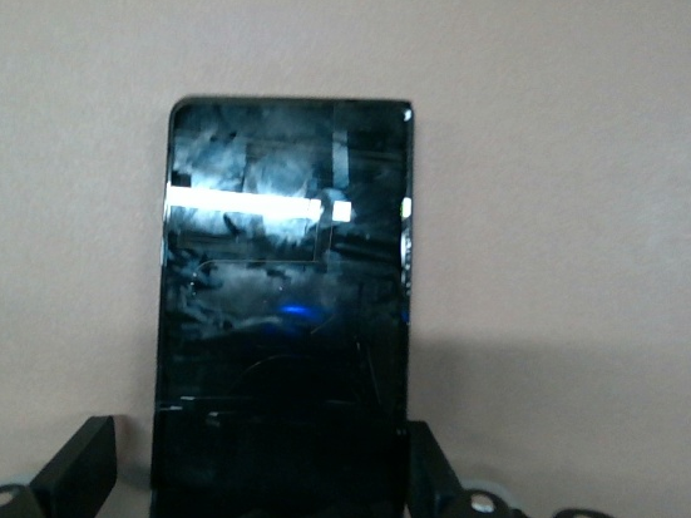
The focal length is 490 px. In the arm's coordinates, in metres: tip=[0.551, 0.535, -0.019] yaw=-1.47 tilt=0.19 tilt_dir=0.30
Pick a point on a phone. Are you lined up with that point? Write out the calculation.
Phone: at (281, 398)
Where the gripper would land: (262, 431)
Offset right in the image ≈ 0.009 m
Offset up in the image ≈ 0.018 m
Image right, in the arm's axes = (cos(yaw), sin(yaw)) = (cos(-1.47), sin(-1.47)) = (0.101, -0.995)
Image up, in the arm's axes = (-sin(yaw), cos(yaw)) = (0.995, 0.101)
Move = offset right × image right + offset up × image up = 0.009 × (0.101, -0.995) + 0.018 × (0.995, 0.101) = (0.019, -0.007) m
Target = tip + move = (0.551, 0.535) + (0.019, -0.007) = (0.570, 0.528) m
Distance to move = √(0.019² + (-0.007)²) = 0.02025 m
Lined up (within 0.02 m)? 0.02025 ≥ 0.02, so no
